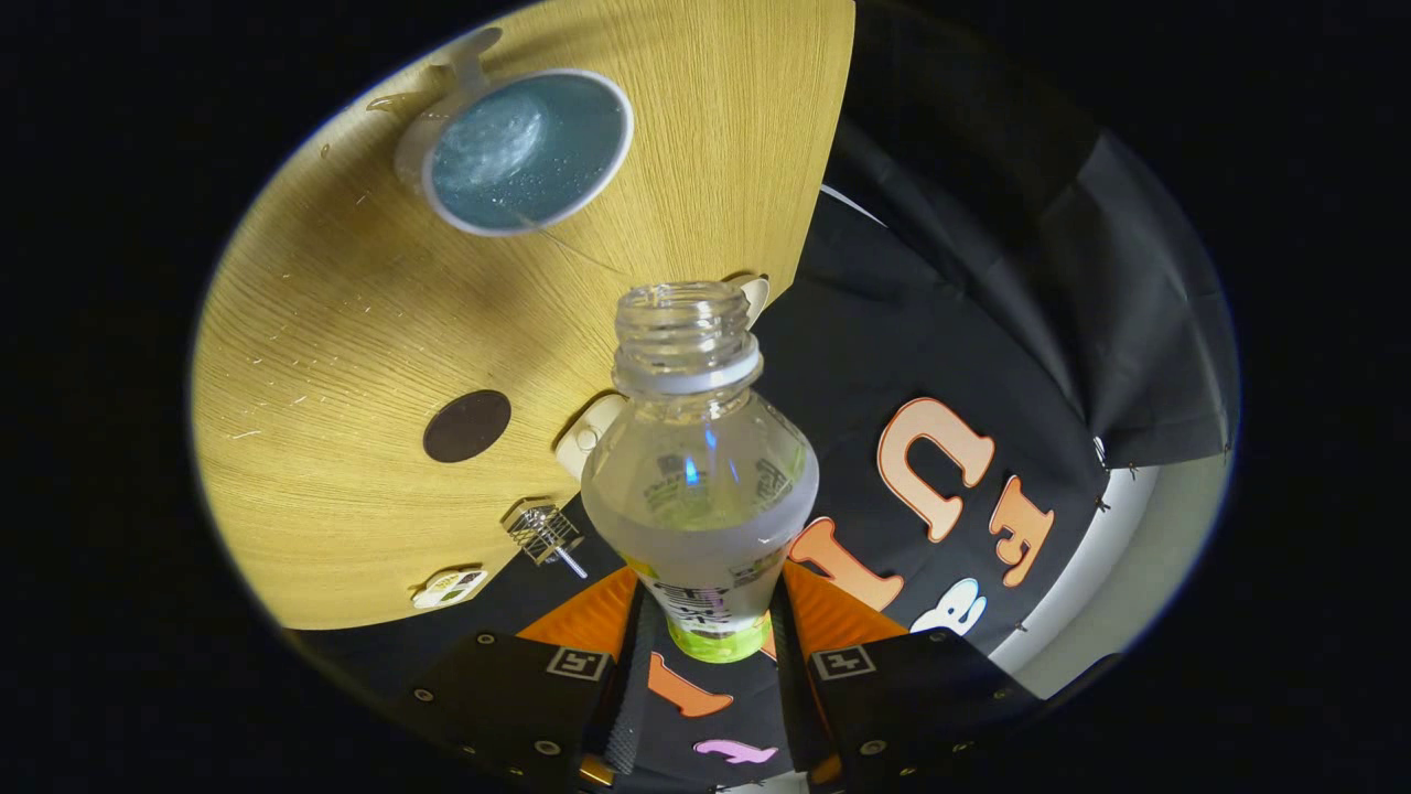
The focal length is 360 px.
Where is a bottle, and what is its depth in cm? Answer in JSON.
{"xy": [702, 464], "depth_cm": 7.5}
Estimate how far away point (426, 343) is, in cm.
17.8
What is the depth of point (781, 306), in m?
0.809
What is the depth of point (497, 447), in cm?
34.4
